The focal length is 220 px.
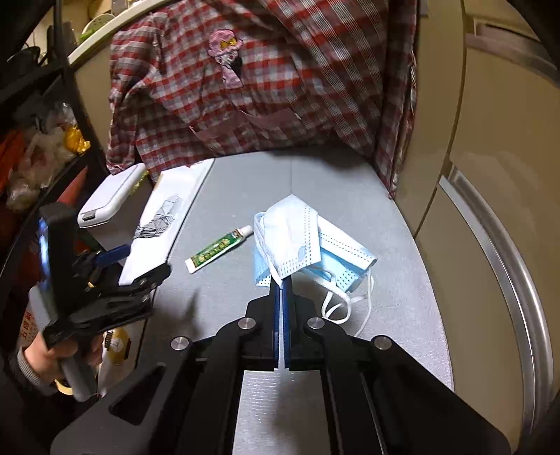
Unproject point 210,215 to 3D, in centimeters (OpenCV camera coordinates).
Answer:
(-12.3, -2.5, 37.2)

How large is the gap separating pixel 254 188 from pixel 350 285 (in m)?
0.326

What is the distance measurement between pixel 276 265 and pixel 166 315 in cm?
22.4

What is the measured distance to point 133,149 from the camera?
1.646ft

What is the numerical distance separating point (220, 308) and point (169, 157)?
1.702ft

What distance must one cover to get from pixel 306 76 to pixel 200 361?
0.358 metres

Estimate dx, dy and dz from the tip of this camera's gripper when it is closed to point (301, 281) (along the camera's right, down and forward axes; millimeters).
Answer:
(26, 29, 136)

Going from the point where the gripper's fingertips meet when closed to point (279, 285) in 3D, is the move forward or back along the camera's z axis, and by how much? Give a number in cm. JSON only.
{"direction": "back", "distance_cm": 1.9}

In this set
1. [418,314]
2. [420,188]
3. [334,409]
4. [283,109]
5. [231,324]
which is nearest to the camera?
[334,409]

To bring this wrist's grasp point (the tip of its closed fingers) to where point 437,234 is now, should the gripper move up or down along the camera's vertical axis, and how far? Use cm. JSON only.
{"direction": "up", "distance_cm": 3.1}

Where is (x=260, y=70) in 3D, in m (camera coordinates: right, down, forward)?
(-0.036, -0.300, 0.323)

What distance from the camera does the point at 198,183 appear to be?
45.1cm

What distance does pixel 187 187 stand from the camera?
446mm

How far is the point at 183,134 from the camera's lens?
53.9 centimetres

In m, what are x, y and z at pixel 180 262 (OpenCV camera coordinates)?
(-0.156, 0.051, 0.308)

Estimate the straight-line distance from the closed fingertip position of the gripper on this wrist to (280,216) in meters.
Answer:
0.046

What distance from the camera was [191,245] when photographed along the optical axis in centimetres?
33.1

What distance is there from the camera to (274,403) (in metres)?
0.169

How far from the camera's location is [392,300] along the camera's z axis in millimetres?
229

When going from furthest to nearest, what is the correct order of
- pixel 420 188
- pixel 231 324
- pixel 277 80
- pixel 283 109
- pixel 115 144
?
pixel 115 144 > pixel 283 109 > pixel 277 80 > pixel 420 188 > pixel 231 324

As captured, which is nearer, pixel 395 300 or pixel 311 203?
pixel 395 300

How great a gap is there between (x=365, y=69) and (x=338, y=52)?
0.156 feet

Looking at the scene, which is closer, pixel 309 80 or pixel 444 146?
pixel 444 146

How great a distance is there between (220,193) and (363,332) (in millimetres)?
348

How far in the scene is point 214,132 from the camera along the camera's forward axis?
0.478 meters

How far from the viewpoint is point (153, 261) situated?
31.5 centimetres

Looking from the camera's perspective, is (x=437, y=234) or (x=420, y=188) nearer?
(x=437, y=234)
